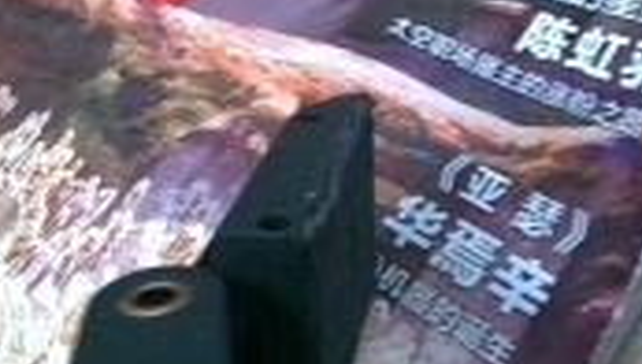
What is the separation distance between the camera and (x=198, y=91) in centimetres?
11.8

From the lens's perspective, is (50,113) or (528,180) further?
(50,113)

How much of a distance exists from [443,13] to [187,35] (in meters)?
0.04

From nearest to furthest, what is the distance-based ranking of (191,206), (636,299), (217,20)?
(636,299) → (191,206) → (217,20)

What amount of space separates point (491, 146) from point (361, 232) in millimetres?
20

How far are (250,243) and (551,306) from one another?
3.4 centimetres

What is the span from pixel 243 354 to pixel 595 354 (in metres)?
0.04

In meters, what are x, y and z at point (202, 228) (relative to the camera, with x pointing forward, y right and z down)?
(0.104, -0.014, 0.006)

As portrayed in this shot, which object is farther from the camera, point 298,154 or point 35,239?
point 35,239

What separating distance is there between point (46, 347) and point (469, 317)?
0.164 ft

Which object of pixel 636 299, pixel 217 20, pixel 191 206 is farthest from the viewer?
pixel 217 20

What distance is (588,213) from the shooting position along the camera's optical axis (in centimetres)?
8.7

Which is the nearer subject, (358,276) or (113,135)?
(358,276)

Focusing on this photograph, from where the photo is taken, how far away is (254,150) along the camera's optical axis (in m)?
0.11

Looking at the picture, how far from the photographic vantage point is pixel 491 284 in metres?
0.09

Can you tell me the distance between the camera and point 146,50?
5.03 inches

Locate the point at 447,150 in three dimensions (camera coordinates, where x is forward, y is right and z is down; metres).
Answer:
(0.097, 0.015, -0.004)

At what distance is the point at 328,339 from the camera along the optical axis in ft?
0.25

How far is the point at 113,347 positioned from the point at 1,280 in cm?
5.0

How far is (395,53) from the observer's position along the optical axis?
108 millimetres

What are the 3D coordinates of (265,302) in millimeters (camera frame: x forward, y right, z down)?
(73, -4, 10)

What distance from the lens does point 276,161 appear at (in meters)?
0.08

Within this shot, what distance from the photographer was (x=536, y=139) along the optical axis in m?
0.09
